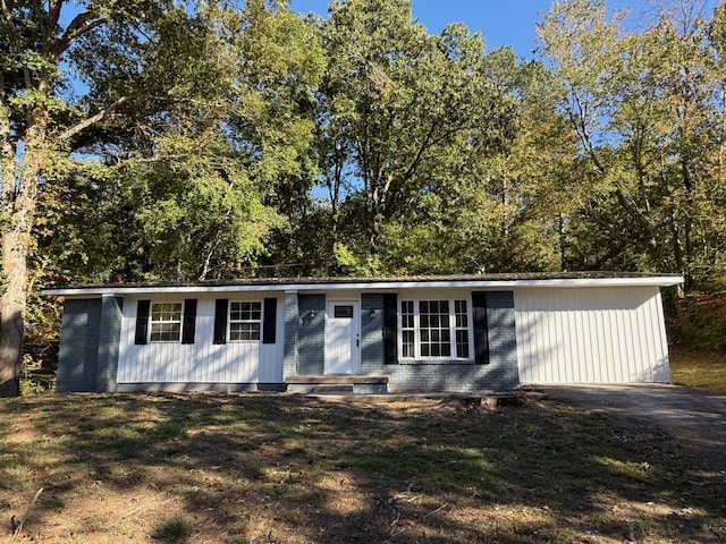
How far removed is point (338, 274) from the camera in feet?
80.9

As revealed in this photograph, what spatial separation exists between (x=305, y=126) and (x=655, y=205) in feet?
51.3

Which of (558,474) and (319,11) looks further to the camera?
(319,11)

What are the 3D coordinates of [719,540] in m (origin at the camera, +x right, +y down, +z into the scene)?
(2.84, 2.14, 4.09)

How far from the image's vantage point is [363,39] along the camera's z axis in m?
21.8

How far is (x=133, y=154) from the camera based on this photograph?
1731cm

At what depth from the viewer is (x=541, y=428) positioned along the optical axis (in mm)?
7652

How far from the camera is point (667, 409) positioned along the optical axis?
28.6ft

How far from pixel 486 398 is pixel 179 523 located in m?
6.26

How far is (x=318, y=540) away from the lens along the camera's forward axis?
400cm

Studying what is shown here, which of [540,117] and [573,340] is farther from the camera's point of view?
[540,117]

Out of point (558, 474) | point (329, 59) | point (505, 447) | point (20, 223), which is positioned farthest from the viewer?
point (329, 59)

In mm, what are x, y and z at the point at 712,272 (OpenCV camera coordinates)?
(12963, 21, 19031)

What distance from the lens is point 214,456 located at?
6148 millimetres

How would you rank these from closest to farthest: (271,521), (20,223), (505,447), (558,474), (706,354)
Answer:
(271,521)
(558,474)
(505,447)
(20,223)
(706,354)

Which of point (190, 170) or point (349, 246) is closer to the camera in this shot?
point (190, 170)

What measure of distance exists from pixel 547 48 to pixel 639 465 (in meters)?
20.8

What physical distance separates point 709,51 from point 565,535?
22.0 metres

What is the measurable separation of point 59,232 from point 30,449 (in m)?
14.9

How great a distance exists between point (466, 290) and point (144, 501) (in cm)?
956

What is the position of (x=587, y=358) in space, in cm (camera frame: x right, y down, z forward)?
(551, 214, 1264)

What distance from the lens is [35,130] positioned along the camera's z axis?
13.2m

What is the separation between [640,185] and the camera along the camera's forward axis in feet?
72.8
